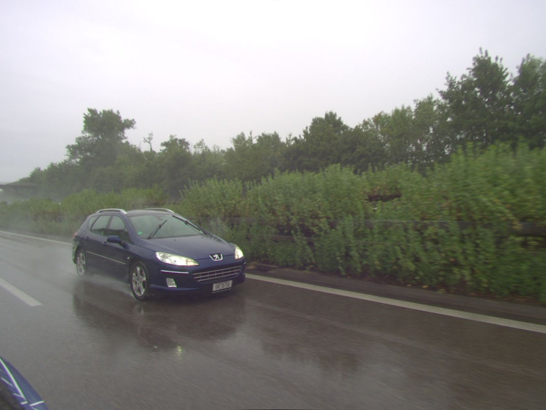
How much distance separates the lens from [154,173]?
2334 inches

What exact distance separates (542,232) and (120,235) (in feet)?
24.8

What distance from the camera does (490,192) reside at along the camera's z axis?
549cm

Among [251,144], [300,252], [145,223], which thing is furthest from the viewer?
[251,144]

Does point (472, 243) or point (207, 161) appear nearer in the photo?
point (472, 243)

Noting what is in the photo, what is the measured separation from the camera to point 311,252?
7.36 meters

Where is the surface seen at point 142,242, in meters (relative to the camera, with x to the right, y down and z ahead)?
(-2.68, 0.74, 7.08)

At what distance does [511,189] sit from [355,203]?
2.80 metres

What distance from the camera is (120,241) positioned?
269 inches

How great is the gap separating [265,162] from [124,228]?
31.3 meters

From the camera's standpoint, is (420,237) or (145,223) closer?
(420,237)

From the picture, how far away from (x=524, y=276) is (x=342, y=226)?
3.25m

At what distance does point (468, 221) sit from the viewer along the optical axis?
5.50 meters

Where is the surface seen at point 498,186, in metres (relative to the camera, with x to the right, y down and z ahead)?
(3.73, -0.30, 5.57)

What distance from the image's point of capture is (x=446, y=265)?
564 cm

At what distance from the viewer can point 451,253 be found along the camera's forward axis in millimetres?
5401

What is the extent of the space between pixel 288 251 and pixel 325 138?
28.2m

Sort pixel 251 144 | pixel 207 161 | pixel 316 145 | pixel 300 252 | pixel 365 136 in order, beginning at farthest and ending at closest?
pixel 207 161 → pixel 251 144 → pixel 316 145 → pixel 365 136 → pixel 300 252

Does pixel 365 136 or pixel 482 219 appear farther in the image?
pixel 365 136

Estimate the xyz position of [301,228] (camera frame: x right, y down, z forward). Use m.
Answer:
(0.69, 0.54, 8.09)

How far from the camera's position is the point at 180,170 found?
49.5m

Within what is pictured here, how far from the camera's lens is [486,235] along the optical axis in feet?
18.0

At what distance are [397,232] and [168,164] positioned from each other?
4695 centimetres
